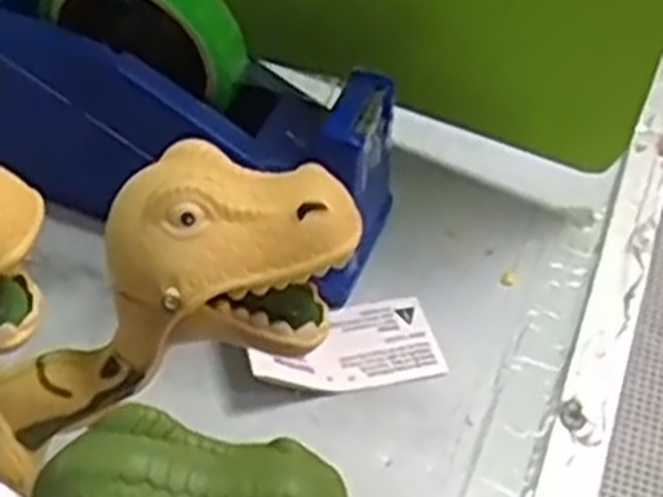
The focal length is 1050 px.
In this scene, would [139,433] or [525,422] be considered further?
[525,422]

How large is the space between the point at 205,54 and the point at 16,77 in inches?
3.68

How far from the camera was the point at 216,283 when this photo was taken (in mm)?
294

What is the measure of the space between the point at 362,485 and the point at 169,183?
0.649ft

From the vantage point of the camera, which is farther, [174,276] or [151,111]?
[151,111]

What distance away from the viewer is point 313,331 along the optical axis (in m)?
0.32

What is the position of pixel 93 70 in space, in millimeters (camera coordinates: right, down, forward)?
(-105, -79, 459)

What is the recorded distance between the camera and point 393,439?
17.84 inches

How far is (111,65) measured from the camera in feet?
1.49

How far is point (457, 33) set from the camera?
0.54 metres

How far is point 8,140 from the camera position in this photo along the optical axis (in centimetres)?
49.4

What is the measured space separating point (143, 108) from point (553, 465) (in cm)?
23.6

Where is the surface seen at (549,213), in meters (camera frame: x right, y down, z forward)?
(0.116, -0.019, 0.561)

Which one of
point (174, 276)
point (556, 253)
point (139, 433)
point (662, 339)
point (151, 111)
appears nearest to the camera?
point (139, 433)

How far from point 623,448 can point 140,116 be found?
44.6 cm

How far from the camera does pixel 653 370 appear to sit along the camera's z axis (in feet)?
2.63

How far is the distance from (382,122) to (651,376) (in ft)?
1.39

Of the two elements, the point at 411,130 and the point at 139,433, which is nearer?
the point at 139,433

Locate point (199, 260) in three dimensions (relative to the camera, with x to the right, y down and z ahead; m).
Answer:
(-0.037, 0.003, 0.291)

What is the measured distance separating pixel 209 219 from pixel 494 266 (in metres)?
0.27

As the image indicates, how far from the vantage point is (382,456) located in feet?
1.47

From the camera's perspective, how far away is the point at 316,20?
582mm

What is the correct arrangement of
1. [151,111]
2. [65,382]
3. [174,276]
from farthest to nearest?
[151,111] > [65,382] > [174,276]
